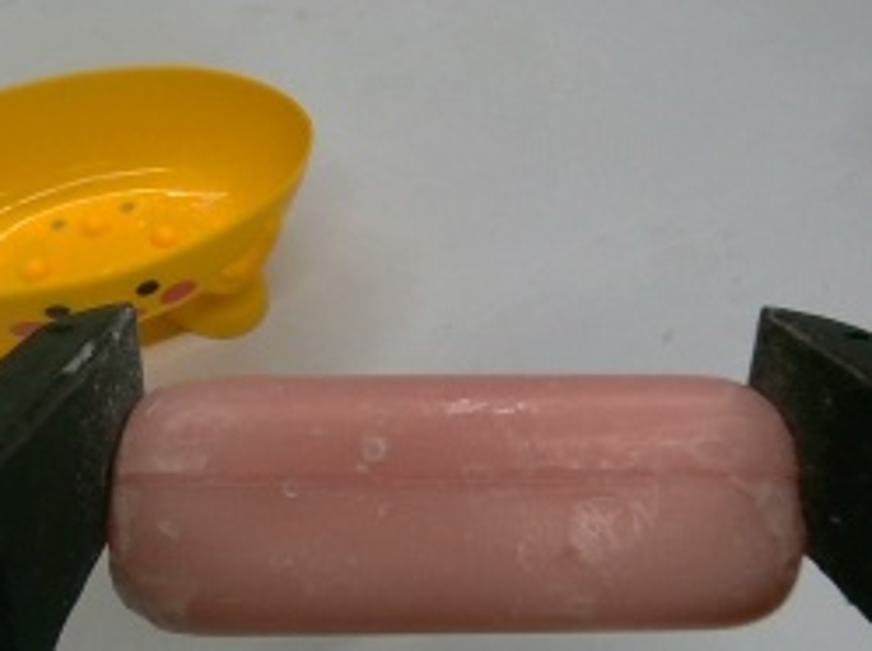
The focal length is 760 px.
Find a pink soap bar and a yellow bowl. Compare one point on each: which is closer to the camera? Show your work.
Pink soap bar: at (344, 502), depth ≈ 7.7 cm
Yellow bowl: at (92, 187), depth ≈ 22.6 cm
Comparison: 7.7 < 22.6
Answer: pink soap bar
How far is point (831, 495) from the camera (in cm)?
7.9
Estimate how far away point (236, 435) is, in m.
0.080
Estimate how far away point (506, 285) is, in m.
0.247
